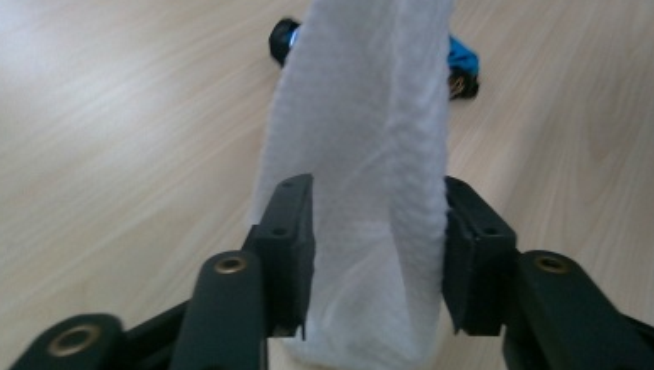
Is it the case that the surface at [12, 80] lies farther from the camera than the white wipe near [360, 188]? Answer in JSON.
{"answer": true}

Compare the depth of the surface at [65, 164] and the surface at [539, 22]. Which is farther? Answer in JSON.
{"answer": "surface at [539, 22]"}

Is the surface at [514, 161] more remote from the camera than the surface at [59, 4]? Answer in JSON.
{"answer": false}

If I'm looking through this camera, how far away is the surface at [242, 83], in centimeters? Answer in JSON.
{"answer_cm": 27.1}

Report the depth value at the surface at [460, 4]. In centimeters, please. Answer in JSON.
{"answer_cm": 36.2}

